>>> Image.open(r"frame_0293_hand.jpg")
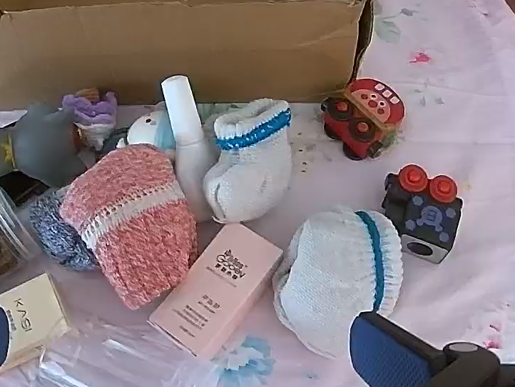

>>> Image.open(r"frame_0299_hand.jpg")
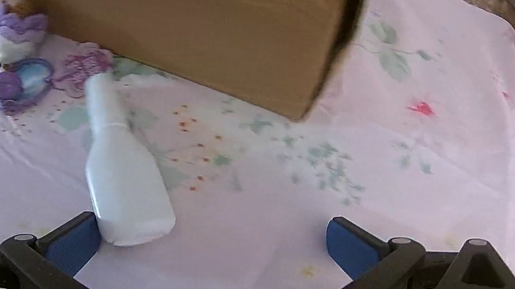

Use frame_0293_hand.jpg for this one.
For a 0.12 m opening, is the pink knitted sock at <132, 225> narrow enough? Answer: yes
